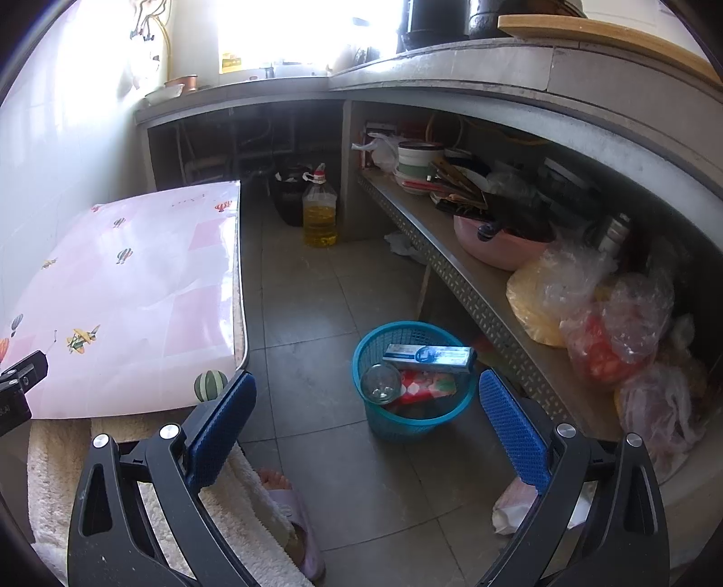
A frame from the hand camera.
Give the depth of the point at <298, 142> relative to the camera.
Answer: about 1.323 metres
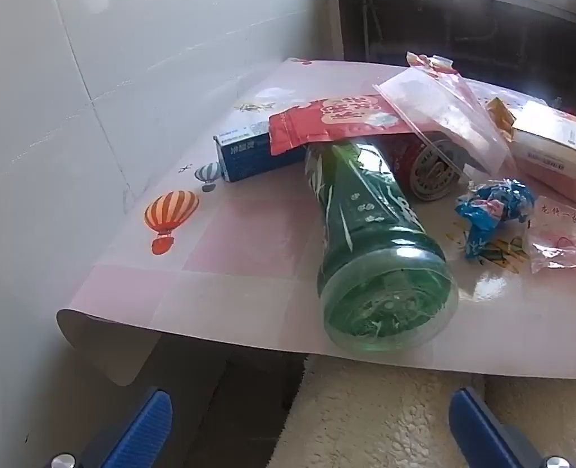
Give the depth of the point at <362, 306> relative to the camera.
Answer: about 0.148 metres
